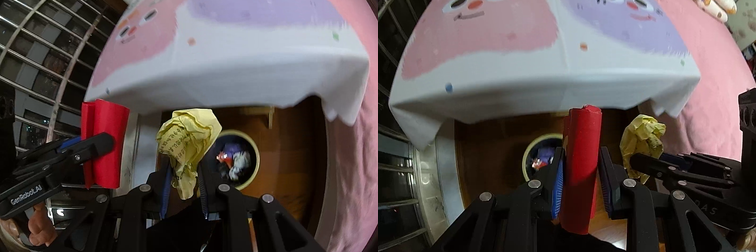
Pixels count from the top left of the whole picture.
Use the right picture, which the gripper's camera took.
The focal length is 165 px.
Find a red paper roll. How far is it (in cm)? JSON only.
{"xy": [582, 165], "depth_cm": 9.5}
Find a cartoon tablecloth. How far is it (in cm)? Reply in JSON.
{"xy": [562, 55], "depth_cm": 24.1}
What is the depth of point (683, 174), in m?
0.113
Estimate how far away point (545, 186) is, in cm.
7.4
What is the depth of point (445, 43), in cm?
20.1
